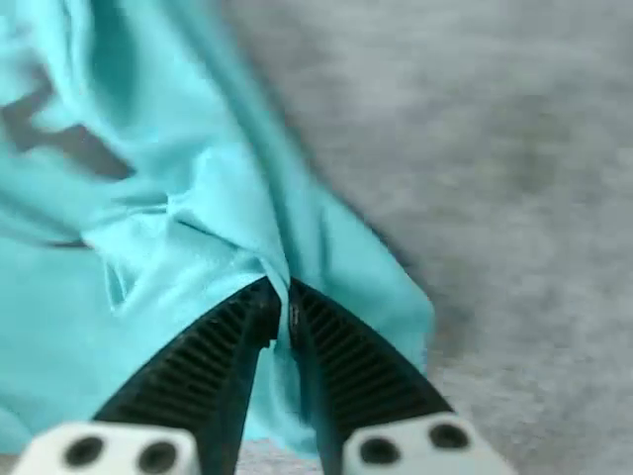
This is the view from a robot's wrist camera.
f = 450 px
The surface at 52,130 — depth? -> around 13 cm
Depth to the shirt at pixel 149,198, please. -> around 14 cm
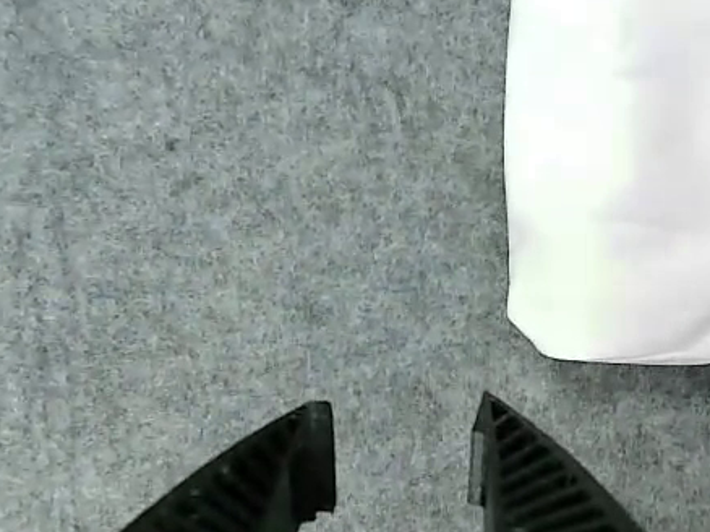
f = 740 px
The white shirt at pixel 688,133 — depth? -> around 23 cm
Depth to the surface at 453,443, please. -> around 24 cm
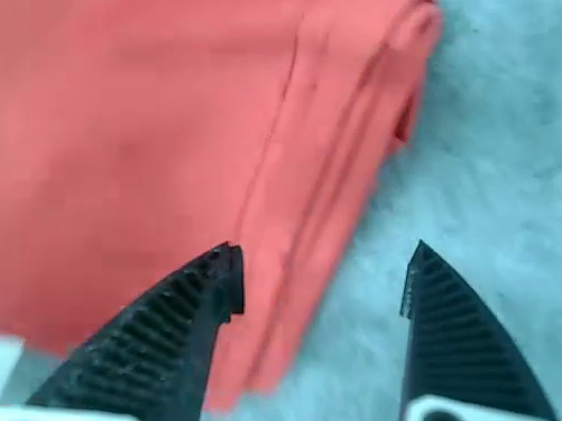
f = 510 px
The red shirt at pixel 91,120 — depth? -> around 16 cm
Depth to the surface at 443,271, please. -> around 12 cm
